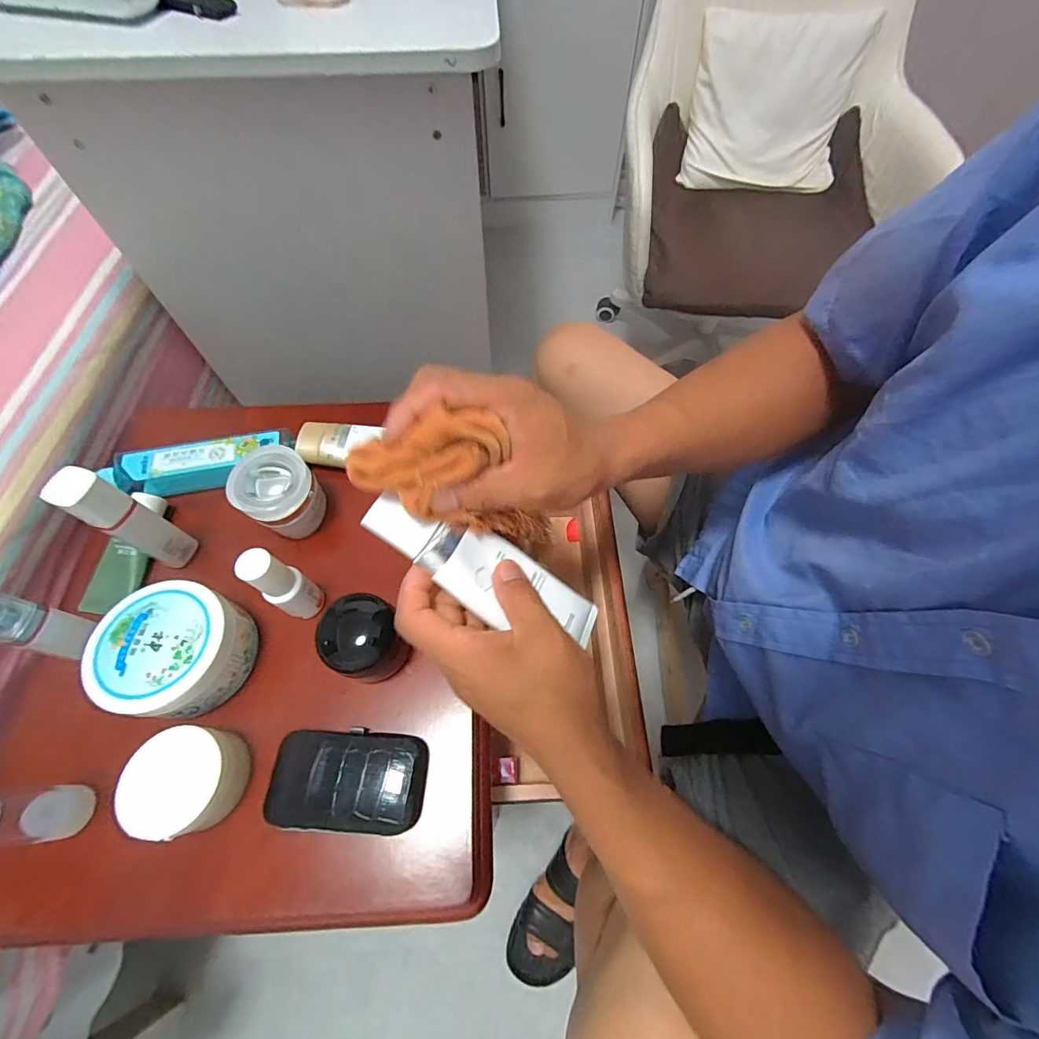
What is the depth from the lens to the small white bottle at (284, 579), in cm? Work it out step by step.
Edge pixels: (237, 558), (321, 609)
True span across the line of sight ≈ 7.8 cm
Span in pixels = √((321 - 237)² + (609 - 558)²) = 98 px
Focal length ≈ 450 px
Distance = focal length × true span / span in pixels = 450 × 7.8 / 98 = 35.8 cm
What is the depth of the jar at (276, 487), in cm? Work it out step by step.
Edge pixels: (235, 464), (323, 522)
True span across the line of sight ≈ 9.6 cm
Span in pixels = √((323 - 235)² + (522 - 464)²) = 105 px
Distance = focal length × true span / span in pixels = 450 × 9.6 / 105 = 41.1 cm
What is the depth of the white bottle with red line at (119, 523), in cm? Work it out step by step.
Edge pixels: (51, 478), (195, 554)
True span across the line of sight ≈ 13.2 cm
Span in pixels = √((195 - 51)² + (554 - 478)²) = 163 px
Distance = focal length × true span / span in pixels = 450 × 13.2 / 163 = 36.4 cm
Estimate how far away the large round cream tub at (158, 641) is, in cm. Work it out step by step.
Edge pixels: (83, 652), (259, 651)
True span across the line of sight ≈ 13.6 cm
Span in pixels = √((259 - 83)² + (652 - 651)²) = 176 px
Distance = focal length × true span / span in pixels = 450 × 13.6 / 176 = 34.8 cm
